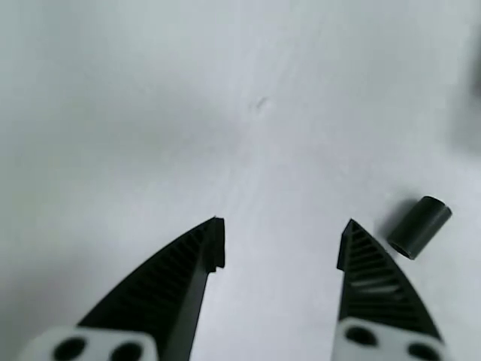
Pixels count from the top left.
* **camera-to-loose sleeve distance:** 7 inches
